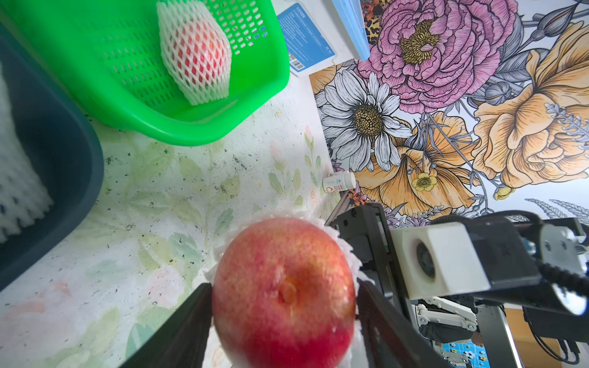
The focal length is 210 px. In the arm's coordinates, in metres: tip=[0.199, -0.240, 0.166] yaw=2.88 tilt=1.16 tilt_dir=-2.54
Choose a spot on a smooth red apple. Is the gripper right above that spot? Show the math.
Smooth red apple: pixel (285, 297)
Where the gripper would land: (288, 294)
Error right in the image ≈ -0.016 m
Error up in the image ≈ 0.003 m
Image right, in the arm's axes = (cos(yaw), sin(yaw)) = (cos(2.88), sin(2.88)) = (-0.966, 0.259)
Image up, in the arm's axes = (-sin(yaw), cos(yaw)) = (-0.259, -0.966)
Move = error right * image right + error up * image up = -0.016 * (-0.966, 0.259) + 0.003 * (-0.259, -0.966) = (0.015, -0.007) m
New position = tip + move = (0.199, -0.240) + (0.015, -0.007) = (0.214, -0.247) m
Distance to move = sqrt(0.015^2 + (-0.007)^2) = 0.017 m
Lined up (within 0.02 m)? 0.017 < 0.02, so yes
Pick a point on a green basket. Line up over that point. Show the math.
Green basket: pixel (142, 104)
Where the gripper would land: (288, 294)
Error right in the image ≈ -0.050 m
Error up in the image ≈ 0.094 m
Image right, in the arm's axes = (cos(yaw), sin(yaw)) = (cos(2.88), sin(2.88)) = (-0.966, 0.259)
Image up, in the arm's axes = (-sin(yaw), cos(yaw)) = (-0.259, -0.966)
Move = error right * image right + error up * image up = -0.050 * (-0.966, 0.259) + 0.094 * (-0.259, -0.966) = (0.024, -0.104) m
New position = tip + move = (0.199, -0.240) + (0.024, -0.104) = (0.223, -0.344) m
Distance to move = sqrt(0.024^2 + (-0.104)^2) = 0.107 m
Already lined up (within 0.02 m)? 0.107 >= 0.02, so no
